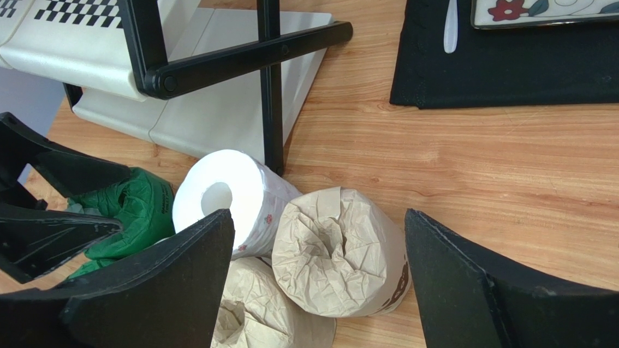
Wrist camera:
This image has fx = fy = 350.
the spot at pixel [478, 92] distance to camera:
38.4 cm
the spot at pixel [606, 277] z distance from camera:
29.3 cm
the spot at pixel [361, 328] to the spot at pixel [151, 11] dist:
33.9 cm
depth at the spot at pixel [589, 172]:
32.4 cm
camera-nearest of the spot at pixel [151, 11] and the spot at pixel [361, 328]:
The spot at pixel [151, 11]
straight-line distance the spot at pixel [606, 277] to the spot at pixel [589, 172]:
9.7 cm
